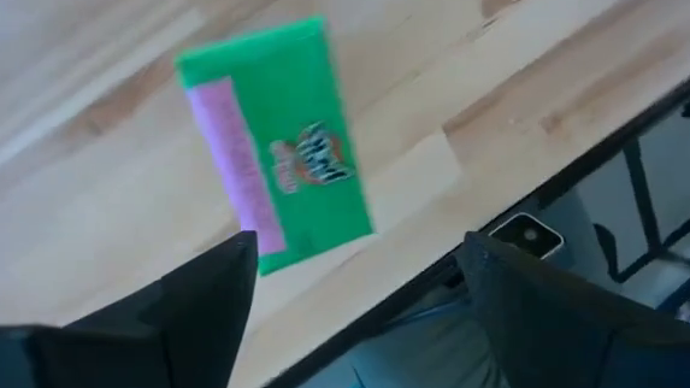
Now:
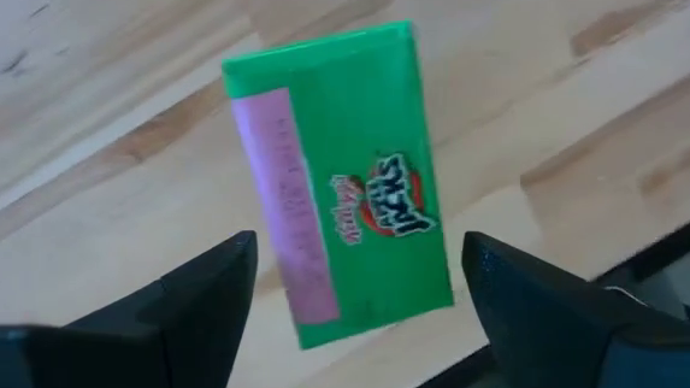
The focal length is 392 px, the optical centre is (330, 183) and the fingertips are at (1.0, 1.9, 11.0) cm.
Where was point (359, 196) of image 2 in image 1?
[292, 156]
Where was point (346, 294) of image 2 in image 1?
[289, 230]
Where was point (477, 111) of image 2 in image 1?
[400, 71]
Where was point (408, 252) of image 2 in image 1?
[334, 195]
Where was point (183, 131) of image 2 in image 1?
[137, 104]
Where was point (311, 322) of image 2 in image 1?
[264, 253]
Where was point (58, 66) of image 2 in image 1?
[1, 51]
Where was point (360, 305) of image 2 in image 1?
[301, 237]
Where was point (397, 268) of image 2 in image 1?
[324, 209]
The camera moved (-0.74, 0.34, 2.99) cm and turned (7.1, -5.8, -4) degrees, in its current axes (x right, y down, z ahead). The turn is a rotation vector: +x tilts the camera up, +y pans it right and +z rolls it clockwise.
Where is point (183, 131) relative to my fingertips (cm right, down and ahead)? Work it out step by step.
Match in image 1: (137, 104)
Lens distortion: small, but the point shifts too little to triangulate reliably
Depth ≈ 19.5 cm
Right of the camera = (x - centre x) · depth / focal length = (183 - 330) · 19.5 / 392 = -7.3 cm
Down from the camera = (y - centre y) · depth / focal length = (131 - 183) · 19.5 / 392 = -2.6 cm
From the fingertips = (right, down, depth) - fingertips = (-7.3, -2.6, 19.5) - (1.0, 1.9, 11.0) = (-8.3, -4.5, 8.5) cm
Between the fingers? no
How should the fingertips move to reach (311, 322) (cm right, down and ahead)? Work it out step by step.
Match in image 1: (264, 253)
Lens distortion: small
Without the rotation = (264, 253) rotated by (-7.1, 5.8, 4) degrees = (296, 300)
Shift in y = 300 - 322 = -22 px
Pixels from centre = 300 - 183 = 117 px
Depth = (focal length · move down - pixels from centre · move ahead) / shift = (392 · 0.34 - 117 · 2.99) / (-22) = (133.28 - 349.83) / (-22) = -216.55 / (-22) = 9.8 cm
Right of the camera = (x - centre x) · depth / focal length = (311 - 330) · 9.8 / 392 = -0.5 cm
Down from the camera = (y - centre y) · depth / focal length = (322 - 183) · 9.8 / 392 = 3.5 cm
From the fingertips = (right, down, depth) - fingertips = (-0.5, 3.5, 9.8) - (1.0, 1.9, 11.0) = (-1.5, 1.6, -1.2) cm
Between the fingers? maybe
